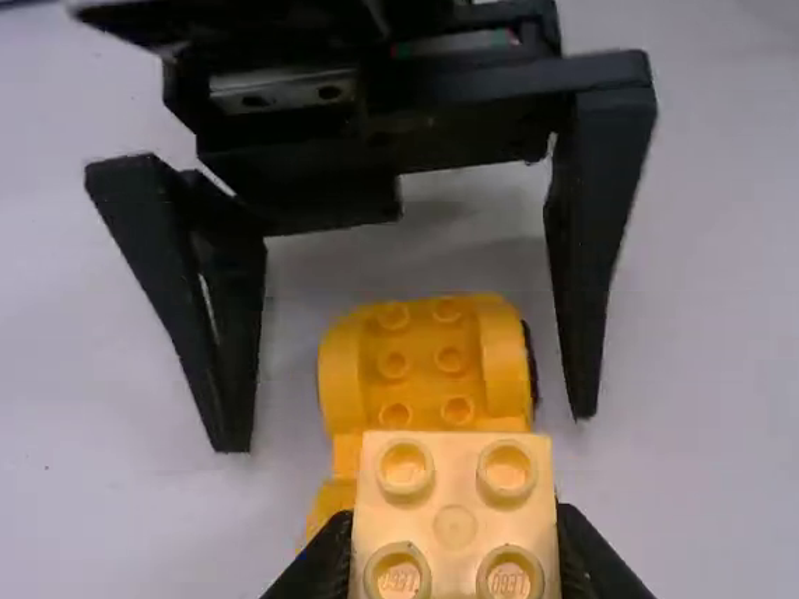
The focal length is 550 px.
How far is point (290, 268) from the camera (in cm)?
20.8
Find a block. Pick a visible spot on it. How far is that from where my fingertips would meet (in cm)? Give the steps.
Where the fingertips would meet: pixel (455, 539), depth ≈ 9.5 cm
Block: pixel (455, 588), depth ≈ 8.0 cm
Forward = object depth − fingertip depth = 8.0 − 9.5 = -1.5 cm
Right of the fingertips ≈ 0.0 cm
Down from the fingertips ≈ 0.2 cm
Total distance = √(forward² + right² + down²) = √((-1.5)² + 0.0² + 0.2²) = 1.5 cm
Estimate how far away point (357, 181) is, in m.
0.168
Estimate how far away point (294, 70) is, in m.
0.128
